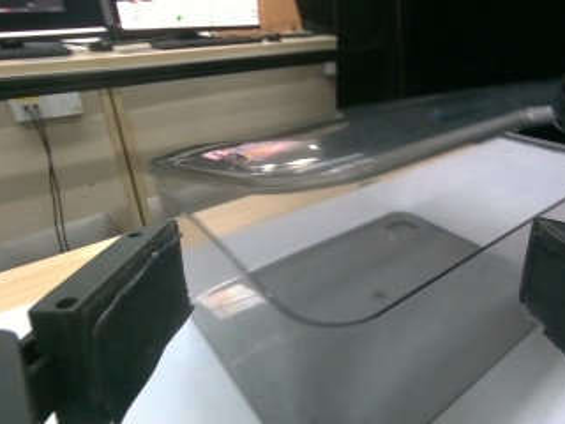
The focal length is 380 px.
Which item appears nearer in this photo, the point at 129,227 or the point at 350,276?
the point at 350,276

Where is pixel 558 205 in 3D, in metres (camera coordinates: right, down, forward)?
(0.125, -0.003, 0.162)

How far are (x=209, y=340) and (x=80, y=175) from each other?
1233 millimetres

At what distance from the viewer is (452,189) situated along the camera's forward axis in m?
0.314

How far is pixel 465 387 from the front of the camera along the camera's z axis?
0.184 m

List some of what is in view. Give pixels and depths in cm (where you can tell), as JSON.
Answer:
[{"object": "box", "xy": [364, 257], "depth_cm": 30.1}, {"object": "lid", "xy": [320, 154]}]

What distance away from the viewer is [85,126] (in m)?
1.242

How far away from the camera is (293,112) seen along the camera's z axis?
5.474 ft

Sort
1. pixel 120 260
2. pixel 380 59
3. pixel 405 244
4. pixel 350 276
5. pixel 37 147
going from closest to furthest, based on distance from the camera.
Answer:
pixel 120 260, pixel 350 276, pixel 405 244, pixel 37 147, pixel 380 59

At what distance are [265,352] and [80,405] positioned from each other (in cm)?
8.4

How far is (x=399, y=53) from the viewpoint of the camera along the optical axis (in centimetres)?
131.5

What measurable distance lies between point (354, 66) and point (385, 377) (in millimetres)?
1337

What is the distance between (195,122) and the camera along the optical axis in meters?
1.460

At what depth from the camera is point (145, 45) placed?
1498 millimetres

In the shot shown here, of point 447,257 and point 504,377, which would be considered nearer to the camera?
point 504,377

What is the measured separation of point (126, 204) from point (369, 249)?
4.167 feet

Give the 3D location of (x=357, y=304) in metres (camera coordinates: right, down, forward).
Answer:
(0.051, 0.062, 0.253)

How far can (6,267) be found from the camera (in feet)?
4.985
